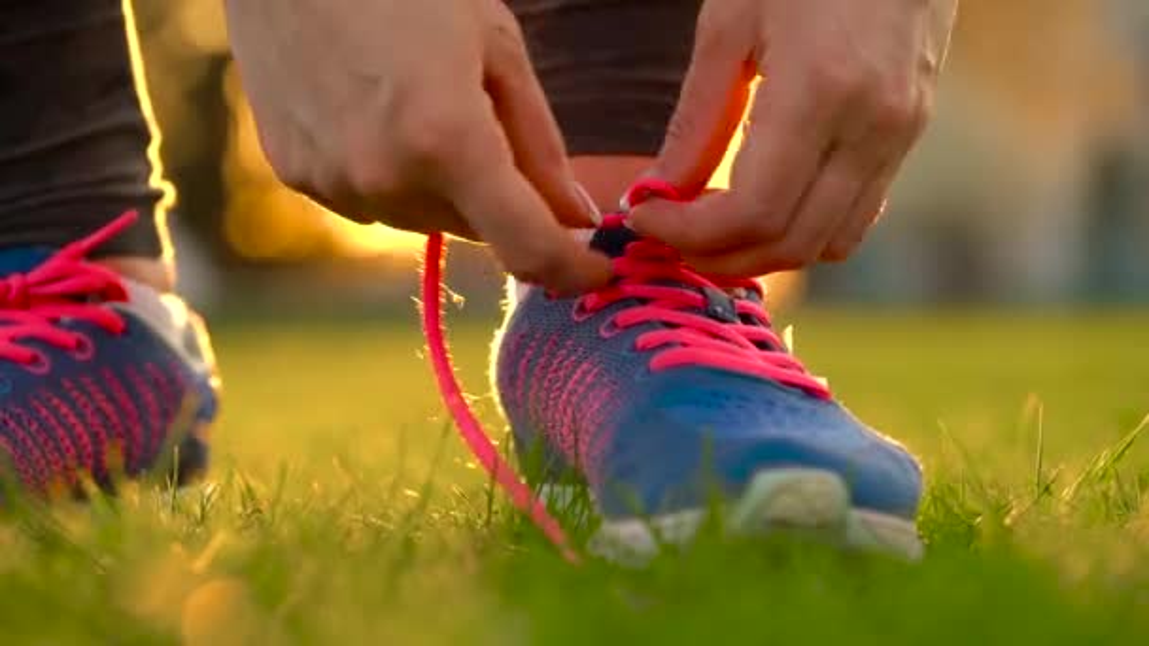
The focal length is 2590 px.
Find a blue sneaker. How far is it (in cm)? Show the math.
Position in the image: (692, 412)
Opposite edges: (511, 318), (919, 541)
Size in the image = √((919 − 511)² + (541 − 318)²) = 465 px
Actual size ≈ 15.0 cm
Distance from the camera = focal length × actual size ÷ size in the image = 2590 × 15.0 ÷ 465 = 83.5 cm
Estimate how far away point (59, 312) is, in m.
0.992
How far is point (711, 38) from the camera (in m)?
0.783
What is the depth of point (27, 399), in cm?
95.5
